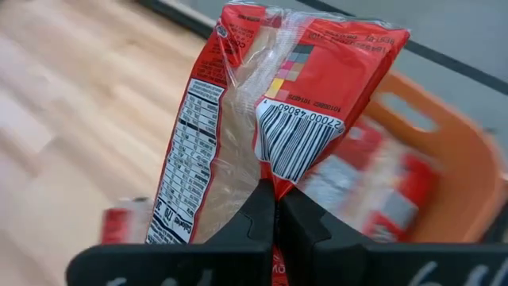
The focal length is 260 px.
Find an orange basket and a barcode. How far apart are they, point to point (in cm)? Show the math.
Orange basket: pixel (456, 218), depth ≈ 22.6 cm
Barcode: pixel (297, 130), depth ≈ 10.2 cm
Gap in the image plane ≈ 17.9 cm
Depth gap = 22.6 - 10.2 = 12.4 cm
Distance = √(gap in the image plane² + depth gap²) = √(17.9² + 12.4²) = 21.8 cm
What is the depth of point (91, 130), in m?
0.38
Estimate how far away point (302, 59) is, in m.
0.11
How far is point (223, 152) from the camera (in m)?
0.13
